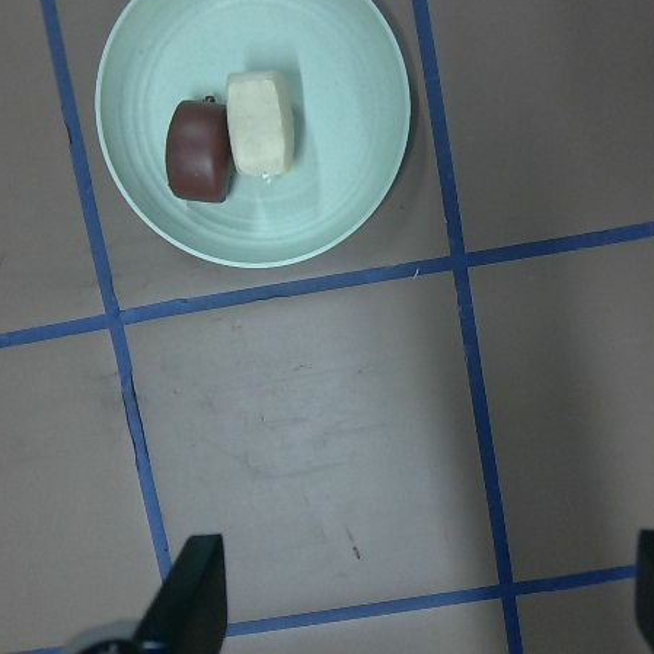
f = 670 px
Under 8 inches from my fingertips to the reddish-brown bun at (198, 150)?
no
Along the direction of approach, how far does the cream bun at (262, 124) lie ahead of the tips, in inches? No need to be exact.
approximately 10 inches
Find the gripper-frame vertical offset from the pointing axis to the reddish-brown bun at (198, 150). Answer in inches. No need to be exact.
up by 5 inches
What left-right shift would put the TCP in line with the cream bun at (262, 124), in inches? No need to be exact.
left by 3 inches
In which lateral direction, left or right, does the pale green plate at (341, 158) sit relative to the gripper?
left
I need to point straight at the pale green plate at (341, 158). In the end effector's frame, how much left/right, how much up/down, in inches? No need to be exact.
left by 1 inch, then up by 5 inches
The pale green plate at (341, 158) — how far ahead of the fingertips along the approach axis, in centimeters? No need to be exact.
approximately 30 centimeters
